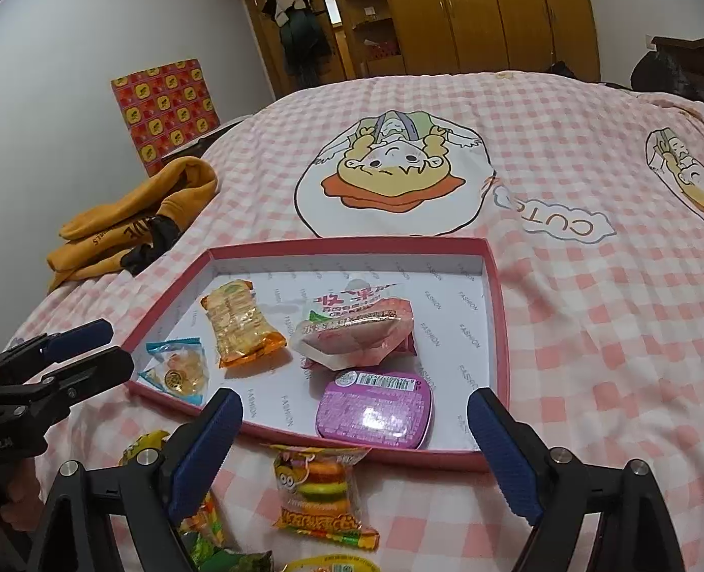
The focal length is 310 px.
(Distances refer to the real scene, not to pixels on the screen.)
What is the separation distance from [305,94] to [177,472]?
0.81m

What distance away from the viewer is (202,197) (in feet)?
1.56

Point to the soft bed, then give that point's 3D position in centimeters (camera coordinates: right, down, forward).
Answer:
(610, 320), at (18.2, 2.1, 16.4)

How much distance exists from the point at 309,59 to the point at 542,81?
2665mm

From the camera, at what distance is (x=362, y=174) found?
16.51 inches

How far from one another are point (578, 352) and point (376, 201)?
27.5 centimetres

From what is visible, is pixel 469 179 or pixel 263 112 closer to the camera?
pixel 469 179

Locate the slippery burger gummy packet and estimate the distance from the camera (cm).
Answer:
[323, 498], 11.1 cm

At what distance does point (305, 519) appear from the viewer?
11.0 centimetres

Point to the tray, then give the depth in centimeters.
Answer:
(501, 320), 16.5 centimeters

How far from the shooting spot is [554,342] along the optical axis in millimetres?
167

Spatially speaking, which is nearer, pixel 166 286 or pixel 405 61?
pixel 166 286

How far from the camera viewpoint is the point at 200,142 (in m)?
1.60

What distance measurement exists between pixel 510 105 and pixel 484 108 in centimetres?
4.9

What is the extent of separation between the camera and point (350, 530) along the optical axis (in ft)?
0.34

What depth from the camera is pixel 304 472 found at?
0.12 metres

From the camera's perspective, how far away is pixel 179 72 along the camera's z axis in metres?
1.68

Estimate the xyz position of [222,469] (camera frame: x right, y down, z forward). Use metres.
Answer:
(-0.073, 0.101, 0.142)

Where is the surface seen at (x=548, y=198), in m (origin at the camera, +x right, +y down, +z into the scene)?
(0.225, -0.105, 0.301)
